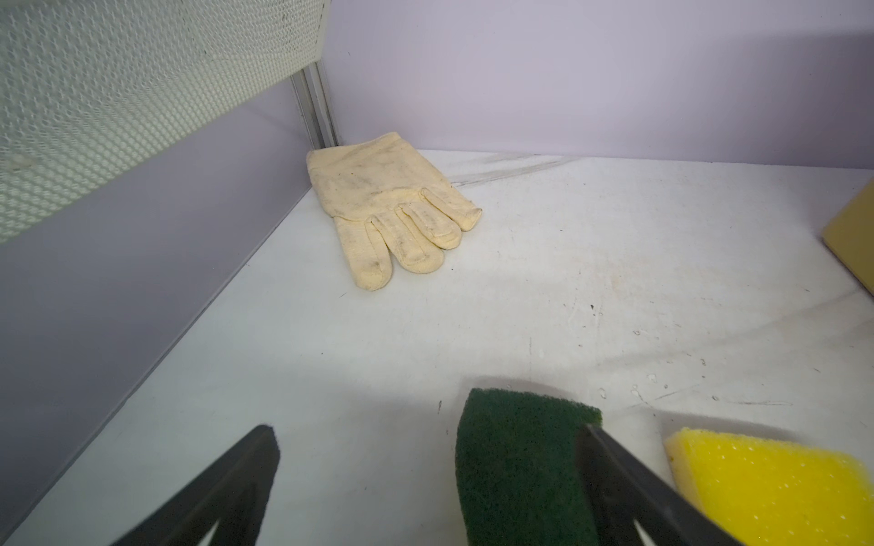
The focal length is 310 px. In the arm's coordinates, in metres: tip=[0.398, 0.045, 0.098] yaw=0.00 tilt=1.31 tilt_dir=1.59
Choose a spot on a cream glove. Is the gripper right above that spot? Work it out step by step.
Cream glove: at (393, 208)
Where the gripper would land: (443, 512)
Error right in the image ≈ -0.042 m
Error up in the image ≈ 0.235 m
Image right, in the arm's axes = (cos(yaw), sin(yaw)) = (cos(0.00), sin(0.00)) = (1.000, 0.000)
Image up, in the arm's axes = (-sin(yaw), cos(yaw)) = (0.000, 1.000)
Move = error right × image right + error up × image up = -0.042 × (1.000, 0.000) + 0.235 × (0.000, 1.000) = (-0.042, 0.235) m
New position = tip + move = (0.398, 0.045) + (-0.042, 0.235) = (0.356, 0.280) m
Distance to move = √((-0.042)² + 0.235²) = 0.239 m
Lined up (within 0.02 m)? 0.239 ≥ 0.02, so no
